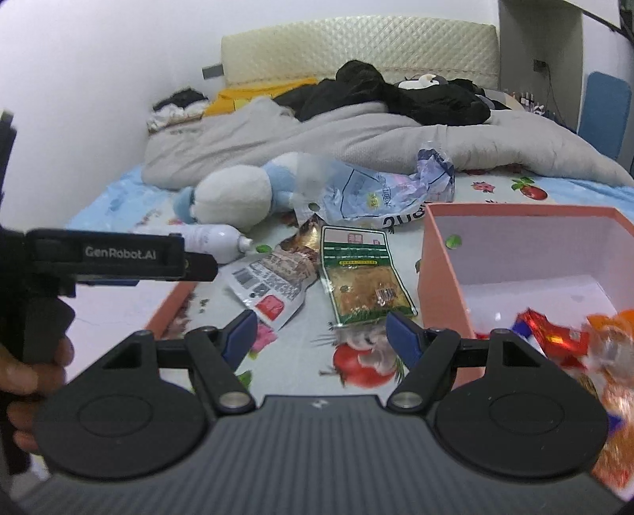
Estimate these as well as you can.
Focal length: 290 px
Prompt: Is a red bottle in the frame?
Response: No.

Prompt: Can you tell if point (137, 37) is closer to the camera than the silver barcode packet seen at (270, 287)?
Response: No.

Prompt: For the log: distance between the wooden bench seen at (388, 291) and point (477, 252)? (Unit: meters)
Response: I can't spot any wooden bench.

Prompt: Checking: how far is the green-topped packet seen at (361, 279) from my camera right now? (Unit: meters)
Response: 0.354 metres.

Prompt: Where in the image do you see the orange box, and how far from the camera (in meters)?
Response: (440, 278), 0.236 metres

